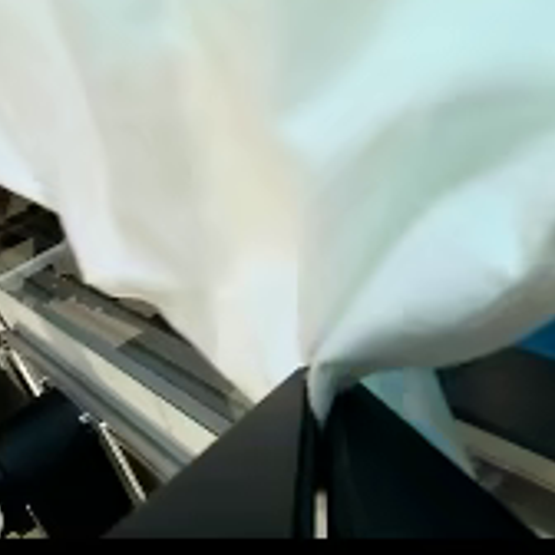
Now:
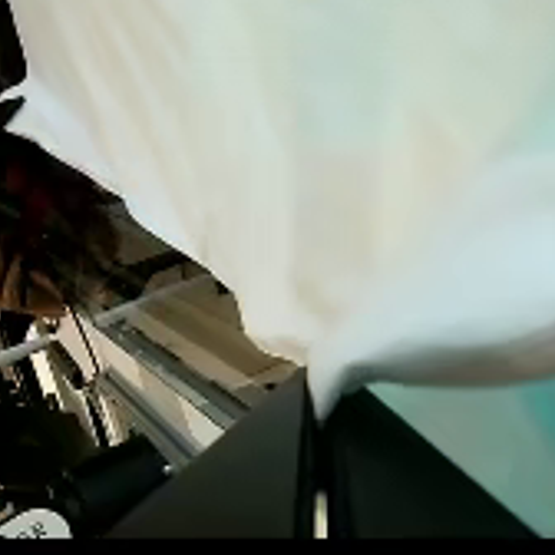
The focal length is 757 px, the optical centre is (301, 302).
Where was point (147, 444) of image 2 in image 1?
[62, 398]
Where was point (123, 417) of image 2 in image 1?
[38, 371]
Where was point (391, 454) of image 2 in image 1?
on the gripper
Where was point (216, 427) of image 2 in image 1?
[123, 374]
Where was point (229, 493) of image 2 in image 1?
on the gripper
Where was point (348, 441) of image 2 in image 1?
on the gripper
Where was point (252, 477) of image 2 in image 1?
on the gripper
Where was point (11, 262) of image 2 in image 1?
out of view
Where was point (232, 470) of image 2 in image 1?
on the gripper
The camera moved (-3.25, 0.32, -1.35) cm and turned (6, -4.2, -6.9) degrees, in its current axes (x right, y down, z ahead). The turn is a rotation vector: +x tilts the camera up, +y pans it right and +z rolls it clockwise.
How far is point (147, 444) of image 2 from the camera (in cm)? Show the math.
Same point in image 1: (62, 398)
Lens distortion: small
Corrected for the turn = (62, 398) rotated by (-6, 4.2, 6.9) degrees = (104, 451)
Parallax in x = 104 - 147 = -43 px
Pixels from centre = 104 - 301 = -197 px
Depth = (focal length * move right - pixels from centre * move ahead) / parallax = (757 * (-3.25) - (-197) * (-1.35)) / (-43) = (-2460.25 - 265.95) / (-43) = -2726.2 / (-43) = 63.4 cm
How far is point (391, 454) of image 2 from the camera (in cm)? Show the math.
Same point in image 1: it moves with the camera, so can't triangulate
Estimated depth: about 12.1 cm
